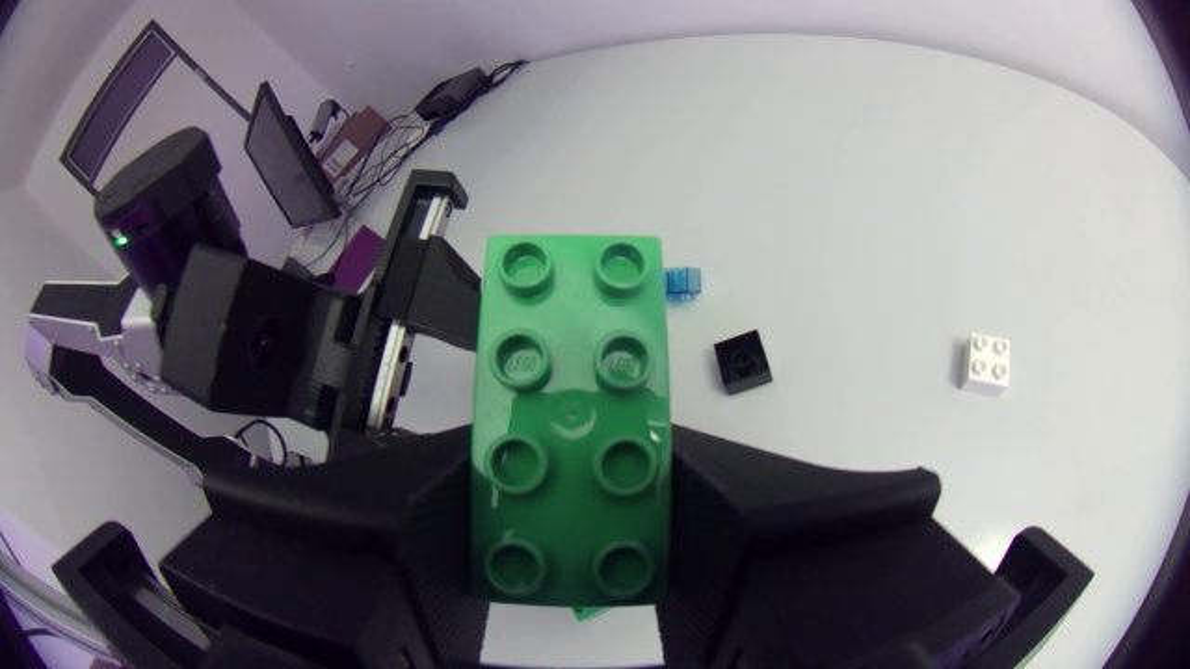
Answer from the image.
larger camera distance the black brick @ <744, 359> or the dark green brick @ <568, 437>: black brick
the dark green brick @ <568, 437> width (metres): 0.038
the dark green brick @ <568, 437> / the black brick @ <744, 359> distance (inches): 8.1
